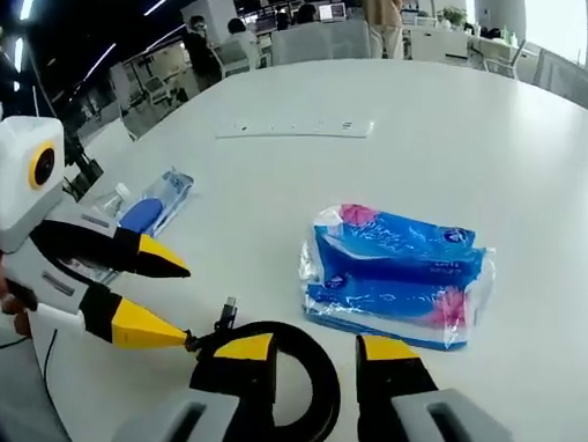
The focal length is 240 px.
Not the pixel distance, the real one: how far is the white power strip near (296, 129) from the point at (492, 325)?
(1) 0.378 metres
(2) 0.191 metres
(1)

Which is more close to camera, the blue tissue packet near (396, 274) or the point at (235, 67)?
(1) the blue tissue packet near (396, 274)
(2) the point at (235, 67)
(1)

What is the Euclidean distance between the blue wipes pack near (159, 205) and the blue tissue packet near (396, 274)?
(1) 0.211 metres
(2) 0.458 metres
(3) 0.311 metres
(3)

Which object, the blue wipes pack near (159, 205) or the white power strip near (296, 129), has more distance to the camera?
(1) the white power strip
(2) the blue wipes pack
(1)

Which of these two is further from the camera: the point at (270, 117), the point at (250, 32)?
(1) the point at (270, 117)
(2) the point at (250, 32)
(2)

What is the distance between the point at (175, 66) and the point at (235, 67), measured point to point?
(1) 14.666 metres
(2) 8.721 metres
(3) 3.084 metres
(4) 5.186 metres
(3)

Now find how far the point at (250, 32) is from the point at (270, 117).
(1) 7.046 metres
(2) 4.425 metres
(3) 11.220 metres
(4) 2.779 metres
(4)

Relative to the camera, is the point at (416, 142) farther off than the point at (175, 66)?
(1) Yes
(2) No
(2)

